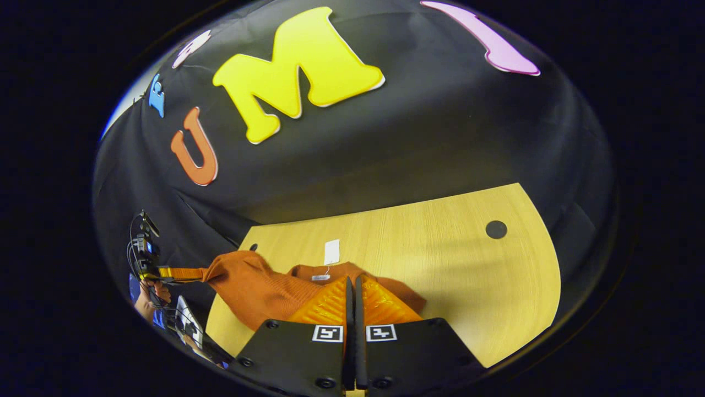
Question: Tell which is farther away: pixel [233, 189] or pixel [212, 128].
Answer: pixel [233, 189]

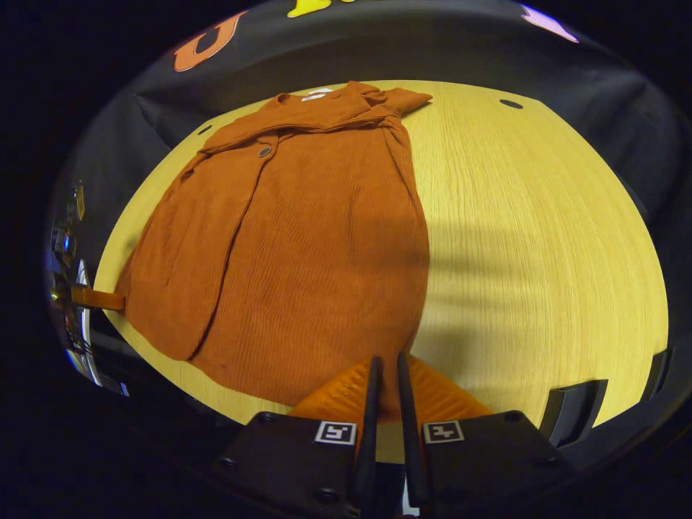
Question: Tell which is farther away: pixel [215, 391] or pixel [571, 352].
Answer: pixel [215, 391]

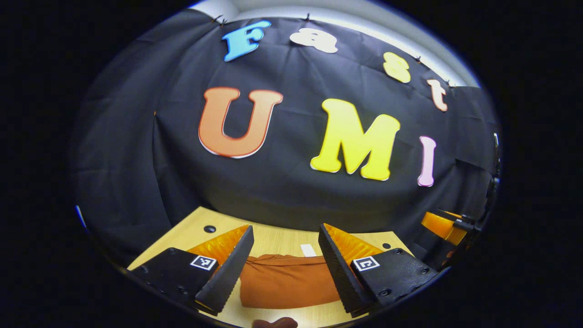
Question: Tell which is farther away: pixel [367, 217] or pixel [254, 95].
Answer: pixel [367, 217]

